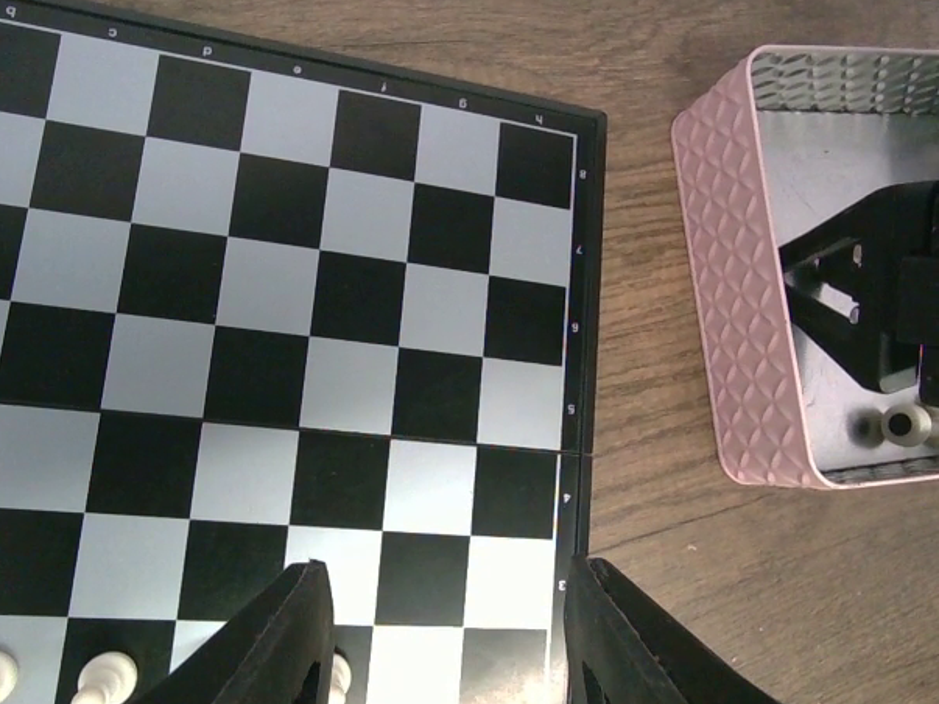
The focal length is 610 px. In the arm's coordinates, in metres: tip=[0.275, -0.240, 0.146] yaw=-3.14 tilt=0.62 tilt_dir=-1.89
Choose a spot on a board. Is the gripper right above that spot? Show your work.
Board: at (273, 290)
Going straight down, the gripper lands at: (373, 527)
Gap right in the picture ≈ -0.036 m
Gap up in the picture ≈ 0.081 m
Picture right, in the arm's axes = (cos(yaw), sin(yaw)) = (cos(-3.14), sin(-3.14)) = (-1.000, -0.002)
Picture up, in the arm's axes = (-sin(yaw), cos(yaw)) = (0.002, -1.000)
Move = gap right × picture right + gap up × picture up = -0.036 × (-1.000, -0.002) + 0.081 × (0.002, -1.000) = (0.036, -0.081) m
Goal = tip + move = (0.275, -0.240) + (0.036, -0.081) = (0.311, -0.321) m
Length of the move = √(0.036² + (-0.081)²) = 0.089 m
Lined up (within 0.02 m)? 0.089 ≥ 0.02, so no
